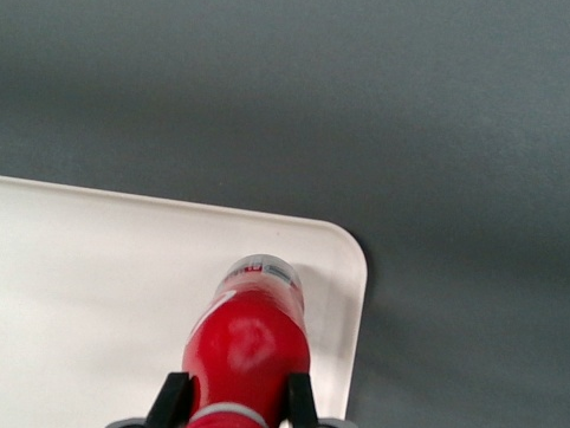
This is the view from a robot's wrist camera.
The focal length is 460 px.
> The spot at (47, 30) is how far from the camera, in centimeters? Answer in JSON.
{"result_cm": 34.3}
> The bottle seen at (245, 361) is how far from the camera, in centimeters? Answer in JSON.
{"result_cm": 14.5}
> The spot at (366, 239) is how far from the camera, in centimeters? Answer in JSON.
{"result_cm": 31.4}
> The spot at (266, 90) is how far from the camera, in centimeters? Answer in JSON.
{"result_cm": 32.5}
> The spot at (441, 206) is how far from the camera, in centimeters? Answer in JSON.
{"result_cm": 31.0}
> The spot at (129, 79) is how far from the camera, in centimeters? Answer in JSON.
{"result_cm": 33.5}
